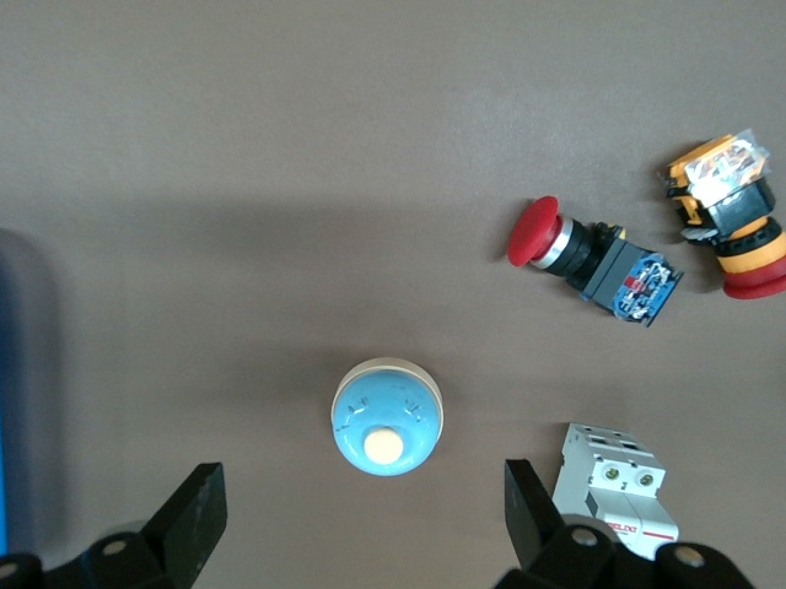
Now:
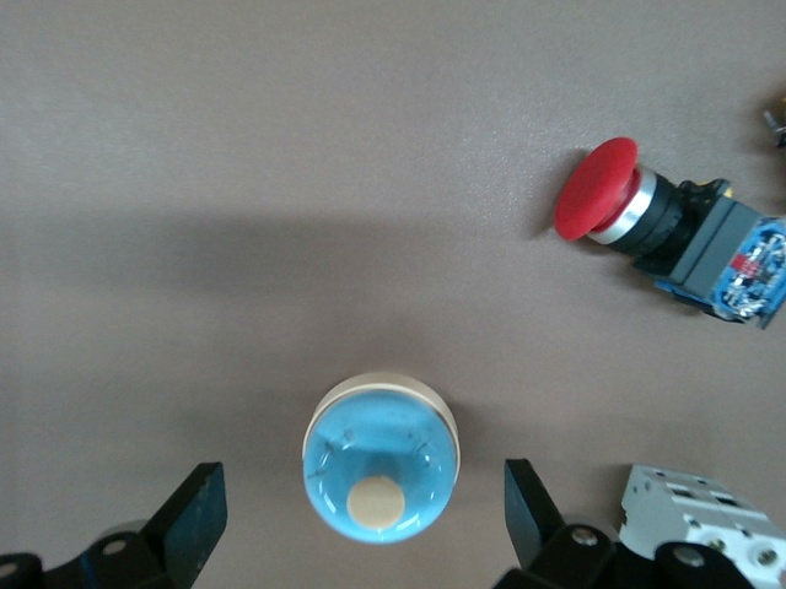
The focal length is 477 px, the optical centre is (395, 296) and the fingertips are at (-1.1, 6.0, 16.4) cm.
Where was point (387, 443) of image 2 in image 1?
[391, 406]
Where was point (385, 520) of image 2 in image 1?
[389, 460]
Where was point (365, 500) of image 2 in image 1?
[375, 445]
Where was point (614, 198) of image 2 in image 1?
[544, 238]
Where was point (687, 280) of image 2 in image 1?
[594, 294]
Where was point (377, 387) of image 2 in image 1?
[383, 368]
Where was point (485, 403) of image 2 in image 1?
[461, 377]
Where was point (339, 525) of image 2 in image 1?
[357, 462]
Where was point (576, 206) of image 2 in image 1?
[520, 242]
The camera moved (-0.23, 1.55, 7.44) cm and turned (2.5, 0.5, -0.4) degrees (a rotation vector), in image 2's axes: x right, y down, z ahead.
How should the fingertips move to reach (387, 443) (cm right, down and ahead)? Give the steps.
Same point in image 1: (391, 406)
Lens distortion: small
Without the rotation = (391, 406) rotated by (-2.5, -0.5, 0.4) degrees = (386, 428)
Parallax in y = 428 - 443 = -15 px
Pixels from centre = 428 - 296 = 132 px
Depth = (focal length · move down - pixels from centre · move ahead) / parallax = (477 · 1.55 - 132 · 7.44) / (-15) = (739.35 - 982.08) / (-15) = -242.73 / (-15) = 16.2 cm
Right of the camera = (x - centre x) · depth / focal length = (387 - 395) · 16.2 / 477 = -0.3 cm
Down from the camera = (y - centre y) · depth / focal length = (443 - 296) · 16.2 / 477 = 5.0 cm
Offset = (right, down, depth) - fingertips = (-0.3, 5.0, 16.2) - (-1.1, 6.0, 16.4) = (0.8, -1.0, -0.2) cm
Would the fingertips close on that exact spot? yes
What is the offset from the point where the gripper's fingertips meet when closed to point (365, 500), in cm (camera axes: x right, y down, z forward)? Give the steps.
Same point in image 1: (375, 445)
Lens distortion: small
Without the rotation = (375, 445) rotated by (-2.5, -0.5, 0.4) degrees = (369, 468)
Parallax in y = 468 - 500 = -32 px
Pixels from centre = 468 - 296 = 172 px
Depth = (focal length · move down - pixels from centre · move ahead) / parallax = (477 · 1.55 - 172 · 7.44) / (-32) = (739.35 - 1279.68) / (-32) = -540.33 / (-32) = 16.9 cm
Right of the camera = (x - centre x) · depth / focal length = (365 - 395) · 16.9 / 477 = -1.1 cm
Down from the camera = (y - centre y) · depth / focal length = (500 - 296) · 16.9 / 477 = 7.2 cm
Offset = (right, down, depth) - fingertips = (-1.1, 7.2, 16.9) - (-1.1, 6.0, 16.4) = (0.0, 1.2, 0.5) cm
Would the fingertips close on that exact spot? maybe
